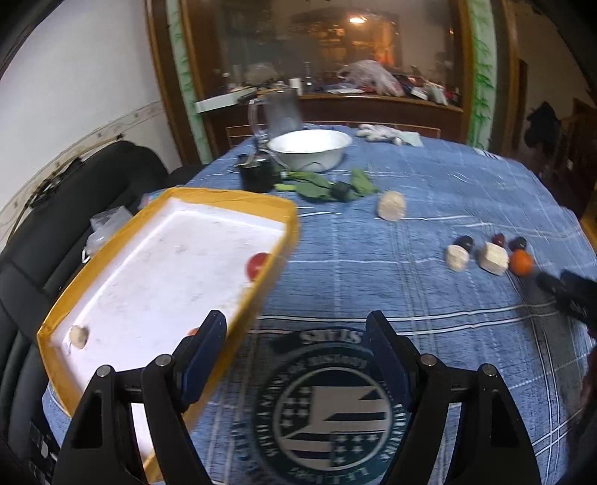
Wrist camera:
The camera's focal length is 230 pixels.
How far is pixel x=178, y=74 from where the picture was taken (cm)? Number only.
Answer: 89.2
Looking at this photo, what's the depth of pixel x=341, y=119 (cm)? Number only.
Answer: 78.2
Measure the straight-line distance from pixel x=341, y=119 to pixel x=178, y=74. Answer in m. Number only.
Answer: 0.998
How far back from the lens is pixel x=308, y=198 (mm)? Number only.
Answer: 329
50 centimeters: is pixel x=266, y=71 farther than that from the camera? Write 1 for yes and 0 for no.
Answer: 1
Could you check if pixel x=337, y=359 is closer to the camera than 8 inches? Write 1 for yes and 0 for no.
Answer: 1
